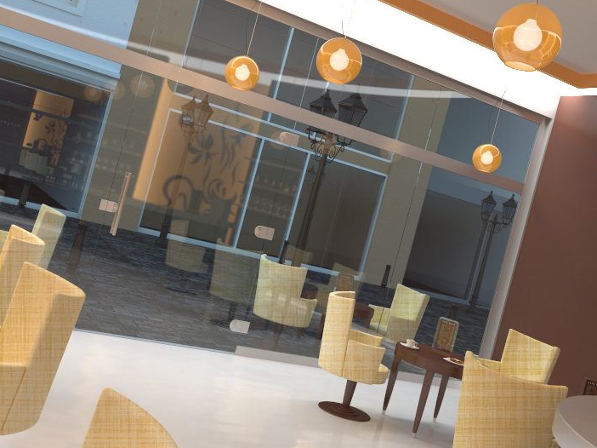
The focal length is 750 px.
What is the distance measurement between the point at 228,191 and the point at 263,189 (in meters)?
0.38

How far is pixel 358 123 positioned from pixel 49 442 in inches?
191

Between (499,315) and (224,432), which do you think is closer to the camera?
(224,432)

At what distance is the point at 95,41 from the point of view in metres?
6.88

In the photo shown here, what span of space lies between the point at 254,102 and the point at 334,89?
0.92 m

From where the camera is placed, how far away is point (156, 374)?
638 centimetres

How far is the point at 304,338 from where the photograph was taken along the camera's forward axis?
8.19 m

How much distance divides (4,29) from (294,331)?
4.07m

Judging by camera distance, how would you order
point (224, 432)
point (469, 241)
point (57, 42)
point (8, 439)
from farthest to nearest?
point (469, 241), point (57, 42), point (224, 432), point (8, 439)

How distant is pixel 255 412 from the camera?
5987 millimetres

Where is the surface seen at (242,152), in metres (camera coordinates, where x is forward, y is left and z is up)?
(7.61, 0.56, 0.72)

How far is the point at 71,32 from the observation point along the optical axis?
22.2 ft

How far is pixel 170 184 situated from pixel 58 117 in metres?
1.19

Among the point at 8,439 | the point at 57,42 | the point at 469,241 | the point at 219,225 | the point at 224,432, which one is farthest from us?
the point at 469,241

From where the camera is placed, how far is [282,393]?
6781mm

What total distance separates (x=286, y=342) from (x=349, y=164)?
2.03 m

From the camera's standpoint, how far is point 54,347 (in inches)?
137

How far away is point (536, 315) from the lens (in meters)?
8.72

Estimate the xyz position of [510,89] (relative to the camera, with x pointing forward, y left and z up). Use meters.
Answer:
(8.81, -2.52, 1.59)

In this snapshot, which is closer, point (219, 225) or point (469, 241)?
point (219, 225)

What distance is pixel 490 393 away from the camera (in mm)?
4598

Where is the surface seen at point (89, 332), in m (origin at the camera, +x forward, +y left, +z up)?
(7.22, 1.96, -1.02)
